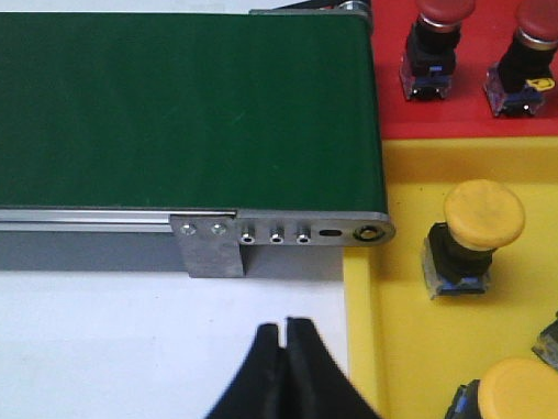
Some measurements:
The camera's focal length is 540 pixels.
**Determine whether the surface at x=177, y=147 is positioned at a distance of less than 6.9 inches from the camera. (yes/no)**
no

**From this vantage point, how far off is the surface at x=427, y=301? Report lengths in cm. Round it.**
Roughly 32 centimetres.

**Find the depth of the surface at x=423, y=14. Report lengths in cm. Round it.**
The surface at x=423, y=14 sits about 35 centimetres away.

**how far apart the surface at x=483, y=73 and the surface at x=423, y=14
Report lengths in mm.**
Approximately 96 millimetres.

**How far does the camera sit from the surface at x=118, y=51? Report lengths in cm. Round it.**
Approximately 33 centimetres.

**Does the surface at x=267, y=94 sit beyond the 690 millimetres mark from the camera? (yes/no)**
no

